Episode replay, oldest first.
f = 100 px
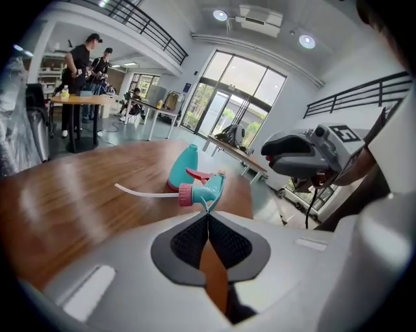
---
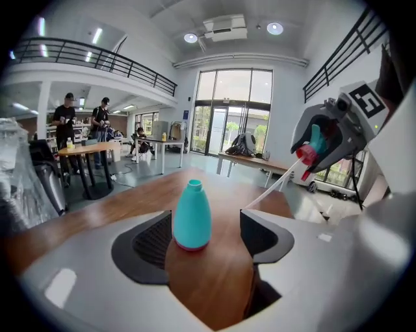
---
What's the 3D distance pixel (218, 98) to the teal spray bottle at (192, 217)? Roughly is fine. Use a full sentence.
Going straight from pixel (218, 98) to the teal spray bottle at (192, 217) covers 502 cm.
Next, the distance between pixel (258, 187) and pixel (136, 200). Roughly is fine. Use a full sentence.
Measured in 3D, the distance from pixel (258, 187) to pixel (136, 200) is 56 cm.
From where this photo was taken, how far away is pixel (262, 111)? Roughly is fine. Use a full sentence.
The distance between the lens and pixel (262, 111) is 351 cm.
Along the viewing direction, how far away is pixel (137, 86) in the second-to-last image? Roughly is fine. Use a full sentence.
Pixel (137, 86) in the second-to-last image appears at a camera distance of 412 cm.
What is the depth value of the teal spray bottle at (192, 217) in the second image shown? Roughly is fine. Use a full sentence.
From the lens, the teal spray bottle at (192, 217) in the second image shown is about 15 cm away.
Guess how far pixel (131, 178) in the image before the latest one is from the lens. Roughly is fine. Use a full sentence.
The distance between the camera and pixel (131, 178) in the image before the latest one comes out to 24 cm.
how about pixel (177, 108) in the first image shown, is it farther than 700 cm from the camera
no
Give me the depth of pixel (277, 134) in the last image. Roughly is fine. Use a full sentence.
The estimated depth of pixel (277, 134) in the last image from the camera is 323 cm.
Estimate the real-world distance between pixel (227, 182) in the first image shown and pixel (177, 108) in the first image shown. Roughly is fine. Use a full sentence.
Pixel (227, 182) in the first image shown and pixel (177, 108) in the first image shown are 483 cm apart.
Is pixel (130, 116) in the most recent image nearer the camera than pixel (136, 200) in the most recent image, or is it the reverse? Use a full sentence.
Of pixel (136, 200) in the most recent image and pixel (130, 116) in the most recent image, the one nearer the lens is pixel (136, 200) in the most recent image.
